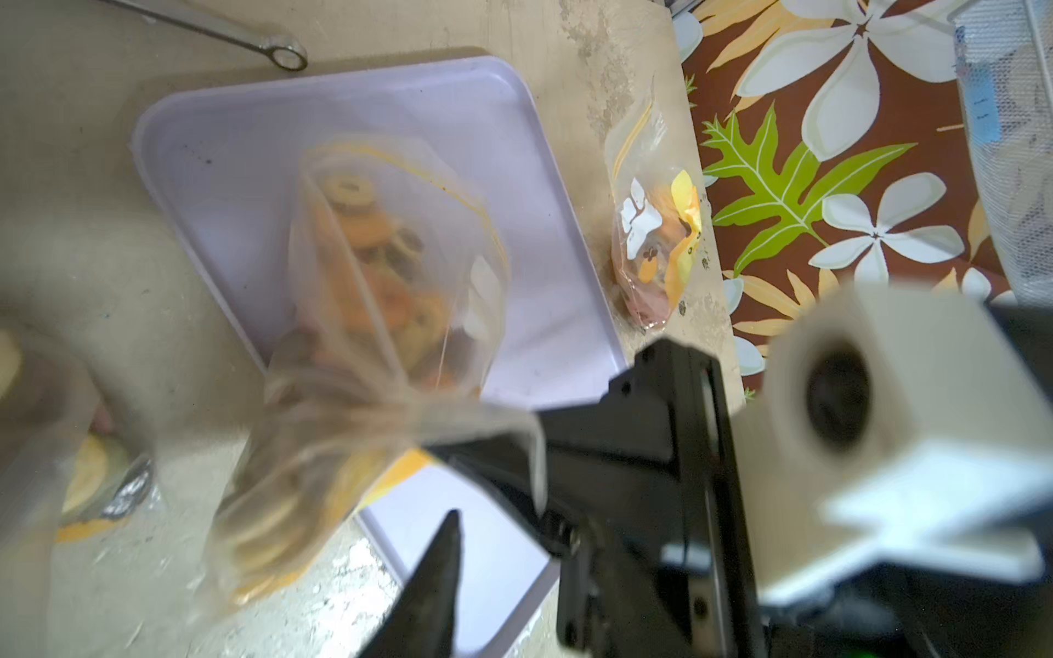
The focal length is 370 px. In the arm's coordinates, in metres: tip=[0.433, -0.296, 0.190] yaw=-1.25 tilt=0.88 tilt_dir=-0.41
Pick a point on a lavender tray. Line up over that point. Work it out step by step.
Lavender tray: at (227, 143)
Where the gripper would land: (350, 444)
Offset right in the image ~ -0.072 m
Offset up in the image ~ 0.154 m
Image right, in the arm's axes = (cos(yaw), sin(yaw)) = (cos(-1.25), sin(-1.25)) = (0.315, -0.949)
Image up, in the arm's axes = (-sin(yaw), cos(yaw)) = (0.949, 0.315)
Move = offset right * image right + offset up * image up = -0.072 * (0.315, -0.949) + 0.154 * (0.949, 0.315) = (0.123, 0.117) m
Target = tip + move = (0.433, -0.296) + (0.123, 0.117) = (0.556, -0.179) m
Length of the move = sqrt(0.123**2 + 0.117**2) = 0.170 m
Lined up already (within 0.02 m)? 0.170 >= 0.02, so no
